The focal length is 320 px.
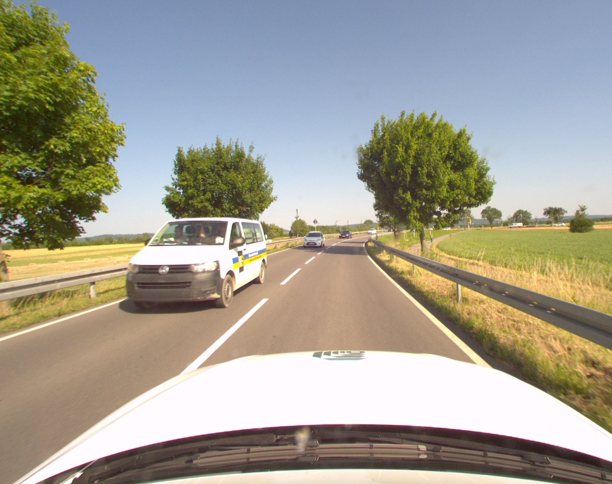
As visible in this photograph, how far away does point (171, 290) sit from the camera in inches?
310

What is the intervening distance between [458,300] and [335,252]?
54.4 ft

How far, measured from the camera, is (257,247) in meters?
9.28

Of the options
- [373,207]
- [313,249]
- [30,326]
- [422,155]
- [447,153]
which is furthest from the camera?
[373,207]

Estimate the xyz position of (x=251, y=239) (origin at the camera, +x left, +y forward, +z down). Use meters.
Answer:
(1.31, 8.17, -0.06)

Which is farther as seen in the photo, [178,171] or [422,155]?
[178,171]

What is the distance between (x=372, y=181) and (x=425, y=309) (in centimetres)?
1783

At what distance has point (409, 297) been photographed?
712 centimetres

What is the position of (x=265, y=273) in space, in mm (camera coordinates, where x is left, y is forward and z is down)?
(1253, 10635, 998)

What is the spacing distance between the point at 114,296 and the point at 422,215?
16.7 meters

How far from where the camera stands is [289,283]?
948 centimetres

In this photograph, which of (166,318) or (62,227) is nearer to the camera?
(166,318)

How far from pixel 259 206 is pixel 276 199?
5.05 ft

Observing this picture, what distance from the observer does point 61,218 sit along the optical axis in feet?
30.7

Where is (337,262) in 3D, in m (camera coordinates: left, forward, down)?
(-1.65, 15.65, 0.97)

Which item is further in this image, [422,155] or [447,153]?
[447,153]

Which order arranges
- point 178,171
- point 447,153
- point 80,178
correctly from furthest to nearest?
point 178,171 > point 447,153 > point 80,178

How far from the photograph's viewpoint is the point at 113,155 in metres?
11.1

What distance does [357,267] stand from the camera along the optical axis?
13326 mm

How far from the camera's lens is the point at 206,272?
278 inches

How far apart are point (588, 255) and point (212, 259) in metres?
25.6

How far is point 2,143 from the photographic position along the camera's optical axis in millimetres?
8199

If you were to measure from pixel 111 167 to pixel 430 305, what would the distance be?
10.8 metres
